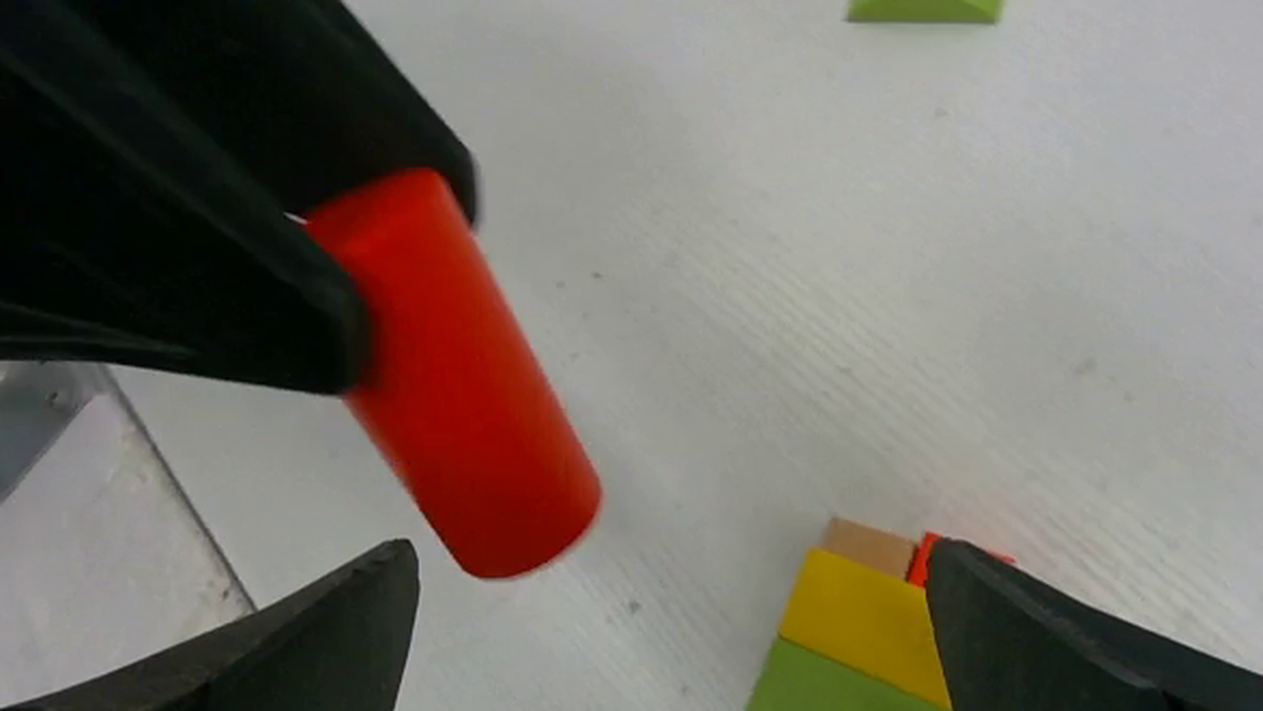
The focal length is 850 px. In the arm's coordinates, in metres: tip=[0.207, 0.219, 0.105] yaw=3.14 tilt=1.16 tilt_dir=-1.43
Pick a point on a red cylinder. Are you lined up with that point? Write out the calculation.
Red cylinder: at (454, 394)
Going straight down, the gripper lands at: (677, 540)
Offset right in the picture ≈ -0.006 m
Offset up in the picture ≈ 0.009 m
Picture right, in the arm's axes = (cos(yaw), sin(yaw)) = (cos(3.14), sin(3.14)) = (-1.000, 0.002)
Picture up, in the arm's axes = (-sin(yaw), cos(yaw)) = (-0.002, -1.000)
Move = offset right × picture right + offset up × picture up = -0.006 × (-1.000, 0.002) + 0.009 × (-0.002, -1.000) = (0.006, -0.009) m
Goal = tip + move = (0.207, 0.219) + (0.006, -0.009) = (0.213, 0.210) m
Length of the move = √(0.006² + (-0.009)²) = 0.011 m
Lined up (within 0.02 m)? 0.011 < 0.02, so yes
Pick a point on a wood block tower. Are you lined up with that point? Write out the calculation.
Wood block tower: at (862, 694)
Going straight down, the gripper lands at: (677, 540)
Offset right in the picture ≈ 0.021 m
Offset up in the picture ≈ -0.028 m
Picture right, in the arm's axes = (cos(yaw), sin(yaw)) = (cos(3.14), sin(3.14)) = (-1.000, 0.002)
Picture up, in the arm's axes = (-sin(yaw), cos(yaw)) = (-0.002, -1.000)
Move = offset right × picture right + offset up × picture up = 0.021 × (-1.000, 0.002) + (-0.028) × (-0.002, -1.000) = (-0.021, 0.028) m
Goal = tip + move = (0.207, 0.219) + (-0.021, 0.028) = (0.186, 0.247) m
Length of the move = √((-0.021)² + 0.028²) = 0.035 m
Lined up (within 0.02 m)? 0.035 ≥ 0.02, so no
